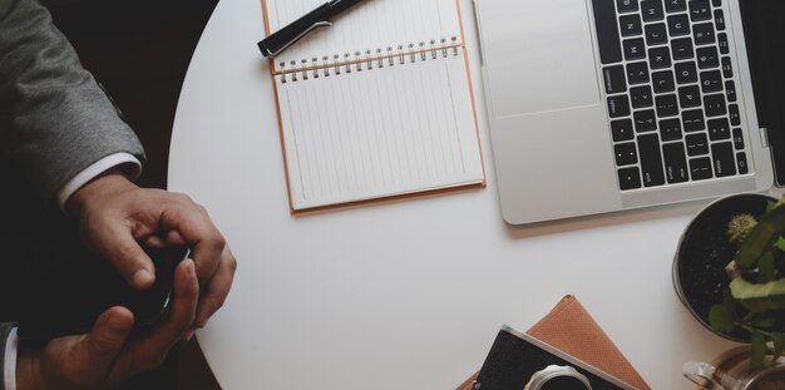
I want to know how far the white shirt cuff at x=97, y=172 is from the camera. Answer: 63.4 cm.
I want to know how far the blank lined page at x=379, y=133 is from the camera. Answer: 65.6 cm.
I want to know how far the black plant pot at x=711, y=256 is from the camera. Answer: 60.5 cm.
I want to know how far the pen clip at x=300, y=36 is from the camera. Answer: 65.9 cm.
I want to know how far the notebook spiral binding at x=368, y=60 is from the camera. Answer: 65.8 cm.
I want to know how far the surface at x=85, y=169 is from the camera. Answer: 63.3 cm.
